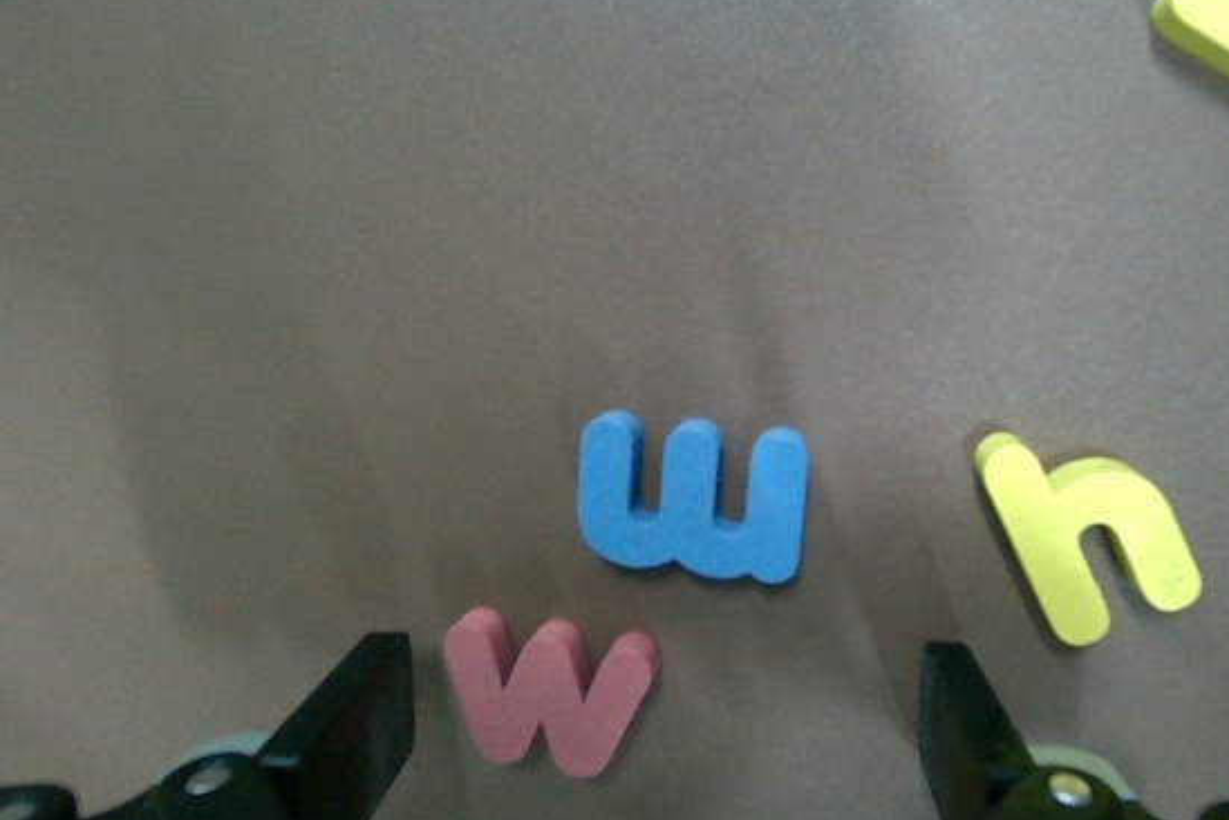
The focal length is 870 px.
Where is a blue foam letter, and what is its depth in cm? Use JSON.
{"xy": [683, 534], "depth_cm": 13.8}
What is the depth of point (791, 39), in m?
0.13
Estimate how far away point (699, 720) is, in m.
0.15
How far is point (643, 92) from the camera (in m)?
0.14
